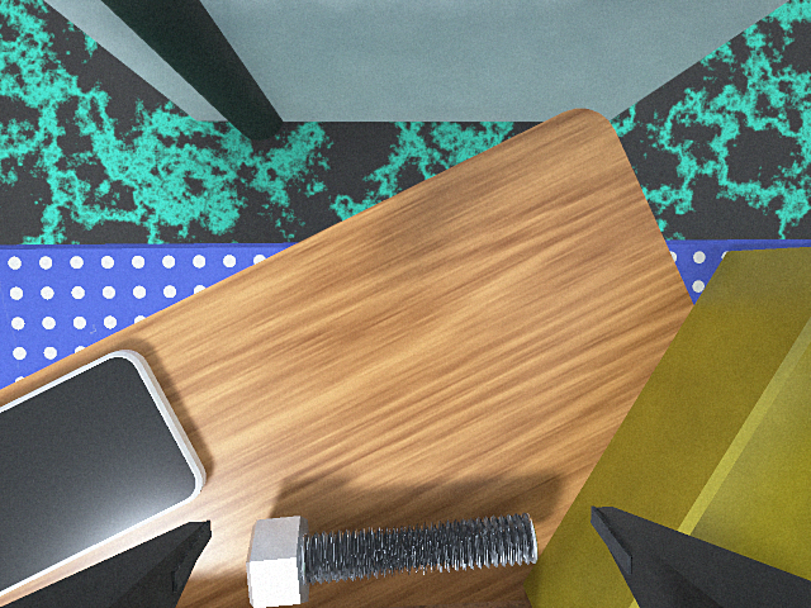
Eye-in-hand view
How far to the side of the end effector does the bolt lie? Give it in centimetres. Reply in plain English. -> My estimate is 1.8 cm to the left.
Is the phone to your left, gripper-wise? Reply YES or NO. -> YES
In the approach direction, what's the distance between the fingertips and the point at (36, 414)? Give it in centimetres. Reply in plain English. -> 7.3 cm or so.
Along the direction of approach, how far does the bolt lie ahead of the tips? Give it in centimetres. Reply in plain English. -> Close to 5.8 cm.
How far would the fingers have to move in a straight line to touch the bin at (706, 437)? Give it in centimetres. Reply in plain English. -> Approximately 11.0 cm.
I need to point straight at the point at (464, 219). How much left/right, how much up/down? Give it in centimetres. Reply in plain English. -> 2.8 cm to the right and 8.7 cm up in the gripper's own frame.
